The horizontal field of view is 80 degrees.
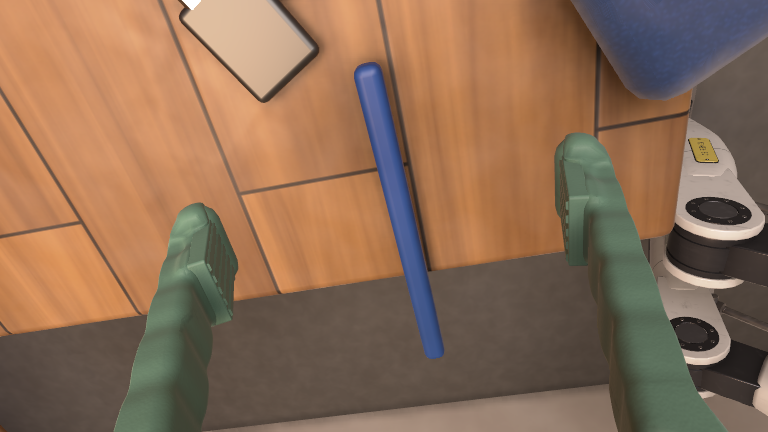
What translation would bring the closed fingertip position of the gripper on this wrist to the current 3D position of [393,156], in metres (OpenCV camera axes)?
(0.004, -0.027, 0.060)

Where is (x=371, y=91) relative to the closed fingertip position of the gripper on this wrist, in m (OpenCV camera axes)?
(-0.007, -0.056, 0.043)

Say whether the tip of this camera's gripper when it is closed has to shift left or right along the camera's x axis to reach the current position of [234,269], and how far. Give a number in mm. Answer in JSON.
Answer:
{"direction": "left", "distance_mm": 59}

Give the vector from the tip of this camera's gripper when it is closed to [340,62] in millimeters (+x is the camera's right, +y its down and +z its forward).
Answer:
(-22, -72, 50)

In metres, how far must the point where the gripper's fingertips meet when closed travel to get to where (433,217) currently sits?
0.098

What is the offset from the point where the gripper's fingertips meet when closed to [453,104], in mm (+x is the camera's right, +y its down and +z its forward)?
(35, -53, 60)

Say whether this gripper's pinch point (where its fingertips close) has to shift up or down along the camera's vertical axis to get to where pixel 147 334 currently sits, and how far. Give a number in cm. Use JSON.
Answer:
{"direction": "down", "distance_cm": 3.5}

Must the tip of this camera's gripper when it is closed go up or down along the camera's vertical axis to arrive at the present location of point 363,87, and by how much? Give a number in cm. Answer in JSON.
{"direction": "up", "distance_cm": 5.7}

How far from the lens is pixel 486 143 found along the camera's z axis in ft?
0.809

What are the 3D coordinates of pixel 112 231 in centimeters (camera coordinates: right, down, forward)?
(-16.5, 0.9, 27.9)

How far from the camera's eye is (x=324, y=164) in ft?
0.835

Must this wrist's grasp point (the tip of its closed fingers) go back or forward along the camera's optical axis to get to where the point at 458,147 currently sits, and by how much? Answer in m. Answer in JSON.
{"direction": "forward", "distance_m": 0.071}

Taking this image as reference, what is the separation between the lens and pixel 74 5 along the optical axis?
21.5 cm

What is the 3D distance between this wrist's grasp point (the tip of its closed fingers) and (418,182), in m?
0.086

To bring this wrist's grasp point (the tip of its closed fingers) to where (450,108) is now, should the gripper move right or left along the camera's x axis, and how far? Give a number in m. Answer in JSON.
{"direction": "right", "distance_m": 0.034}

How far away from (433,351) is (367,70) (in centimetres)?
18.8

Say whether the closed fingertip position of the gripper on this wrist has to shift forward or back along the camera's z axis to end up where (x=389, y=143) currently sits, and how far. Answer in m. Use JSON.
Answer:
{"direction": "forward", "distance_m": 0.056}

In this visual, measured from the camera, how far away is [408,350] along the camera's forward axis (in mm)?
1388
